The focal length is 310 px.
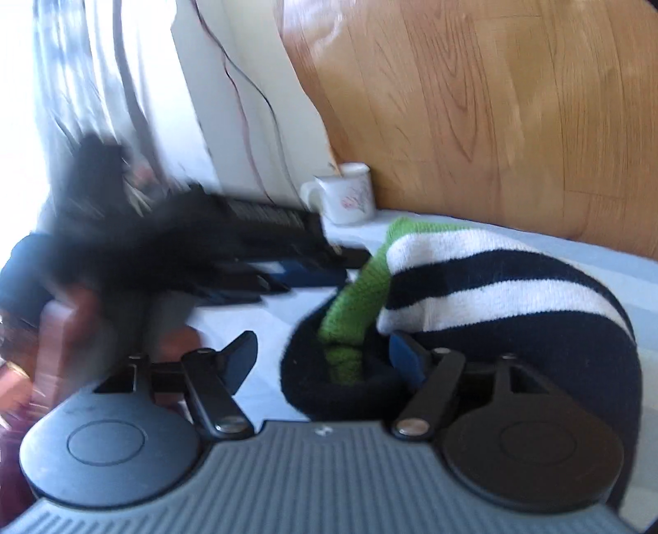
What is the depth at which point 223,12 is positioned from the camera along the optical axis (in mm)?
575

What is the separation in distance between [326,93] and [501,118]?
0.289 metres

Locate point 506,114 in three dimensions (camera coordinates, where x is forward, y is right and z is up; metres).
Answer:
(0.282, 0.213, 0.179)

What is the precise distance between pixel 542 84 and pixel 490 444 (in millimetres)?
365

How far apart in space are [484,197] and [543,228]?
91 mm

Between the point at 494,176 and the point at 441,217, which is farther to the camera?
the point at 441,217

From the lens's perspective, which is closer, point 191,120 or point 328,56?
point 328,56

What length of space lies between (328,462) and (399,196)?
0.461 metres

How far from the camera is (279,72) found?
60.3 centimetres

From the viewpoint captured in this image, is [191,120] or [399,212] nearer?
[399,212]

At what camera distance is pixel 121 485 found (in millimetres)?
33

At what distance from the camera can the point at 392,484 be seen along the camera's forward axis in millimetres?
40

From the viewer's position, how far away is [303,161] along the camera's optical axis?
0.710m

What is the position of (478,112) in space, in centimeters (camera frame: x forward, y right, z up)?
(30.6, 18.6, 18.8)

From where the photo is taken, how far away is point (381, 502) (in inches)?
1.44

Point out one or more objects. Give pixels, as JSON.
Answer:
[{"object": "green band", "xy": [355, 301]}]

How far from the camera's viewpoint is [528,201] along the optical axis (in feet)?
1.039

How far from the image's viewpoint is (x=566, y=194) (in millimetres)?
274
